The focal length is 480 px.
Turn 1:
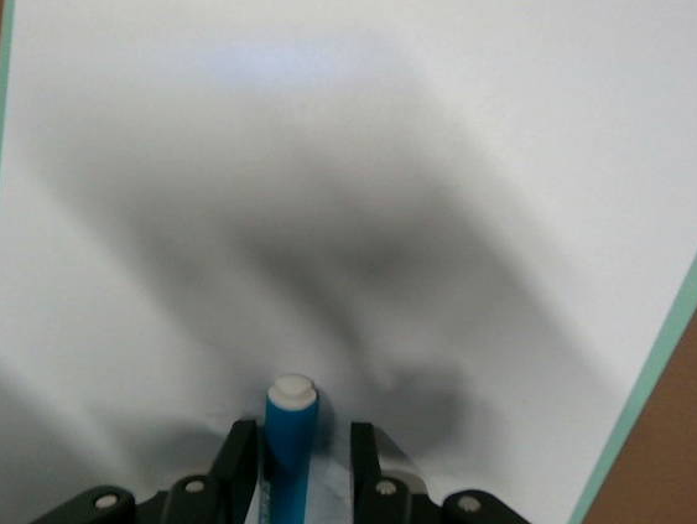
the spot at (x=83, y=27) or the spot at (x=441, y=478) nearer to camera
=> The spot at (x=83, y=27)
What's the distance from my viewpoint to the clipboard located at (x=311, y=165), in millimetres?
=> 143 mm
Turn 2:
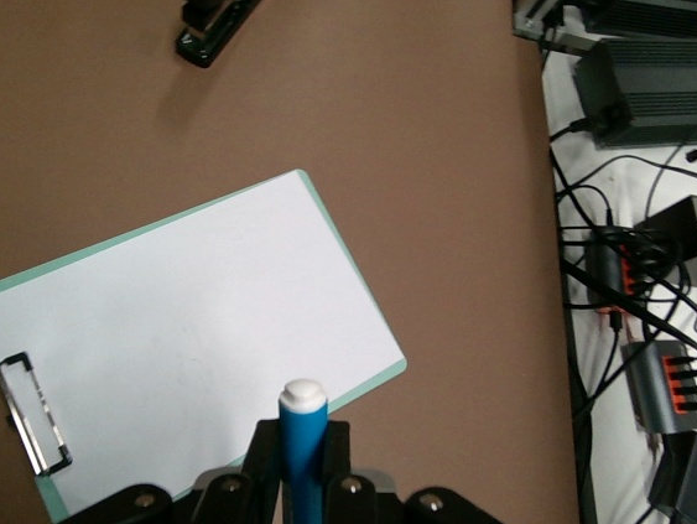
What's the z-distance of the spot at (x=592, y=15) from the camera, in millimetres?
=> 648 mm
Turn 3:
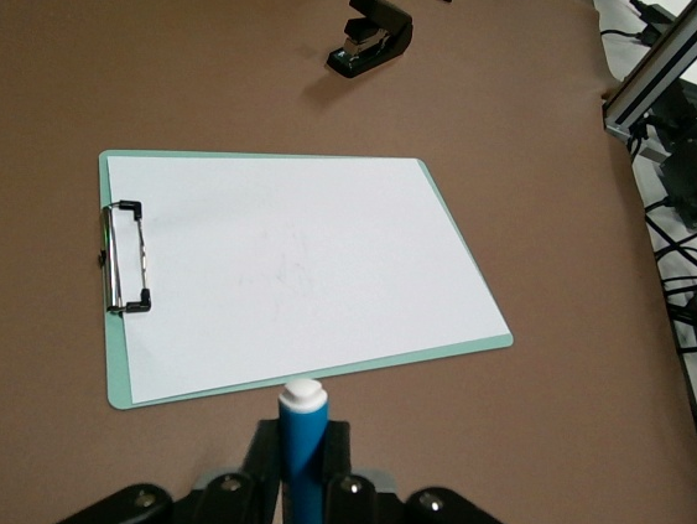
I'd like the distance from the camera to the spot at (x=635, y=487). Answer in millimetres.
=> 355 mm
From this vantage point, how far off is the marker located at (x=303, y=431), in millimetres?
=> 142 mm
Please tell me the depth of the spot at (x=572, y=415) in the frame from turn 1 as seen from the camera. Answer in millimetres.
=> 157 mm
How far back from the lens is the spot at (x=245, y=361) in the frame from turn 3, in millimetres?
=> 316 mm
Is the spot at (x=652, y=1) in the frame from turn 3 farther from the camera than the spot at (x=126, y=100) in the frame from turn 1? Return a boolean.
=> True
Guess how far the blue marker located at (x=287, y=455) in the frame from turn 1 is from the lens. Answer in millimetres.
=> 150 mm
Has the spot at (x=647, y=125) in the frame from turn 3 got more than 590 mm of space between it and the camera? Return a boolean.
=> True
